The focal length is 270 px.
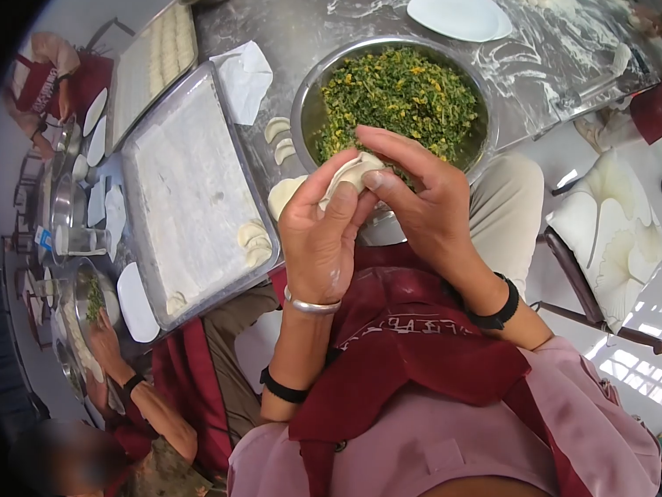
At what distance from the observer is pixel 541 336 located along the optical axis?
8.98 inches

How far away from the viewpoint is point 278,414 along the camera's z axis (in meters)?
0.27

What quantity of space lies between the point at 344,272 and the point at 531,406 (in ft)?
0.68

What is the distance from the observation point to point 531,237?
362 mm

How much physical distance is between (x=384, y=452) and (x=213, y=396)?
56.1cm

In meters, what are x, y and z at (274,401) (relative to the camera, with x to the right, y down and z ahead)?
(-0.070, 0.172, 0.271)

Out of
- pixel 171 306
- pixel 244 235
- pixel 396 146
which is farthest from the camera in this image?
pixel 171 306

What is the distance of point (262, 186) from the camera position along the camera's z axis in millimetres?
454

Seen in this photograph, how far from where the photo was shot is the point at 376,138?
8.10 inches

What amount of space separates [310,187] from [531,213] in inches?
14.25

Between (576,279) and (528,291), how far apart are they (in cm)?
44.6

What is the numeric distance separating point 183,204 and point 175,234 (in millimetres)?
63

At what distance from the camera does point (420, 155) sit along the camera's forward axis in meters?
0.19

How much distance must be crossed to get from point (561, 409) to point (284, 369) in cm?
26.3

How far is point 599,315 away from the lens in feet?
1.48

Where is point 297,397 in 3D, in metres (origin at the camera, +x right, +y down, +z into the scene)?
(-0.042, 0.161, 0.265)

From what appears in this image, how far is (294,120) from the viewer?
356 mm

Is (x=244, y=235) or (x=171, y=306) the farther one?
(x=171, y=306)

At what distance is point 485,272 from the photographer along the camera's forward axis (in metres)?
0.22

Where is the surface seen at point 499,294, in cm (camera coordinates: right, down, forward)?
(15.9, 4.4, 22.0)

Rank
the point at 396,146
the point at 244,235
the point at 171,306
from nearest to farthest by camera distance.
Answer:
1. the point at 396,146
2. the point at 244,235
3. the point at 171,306
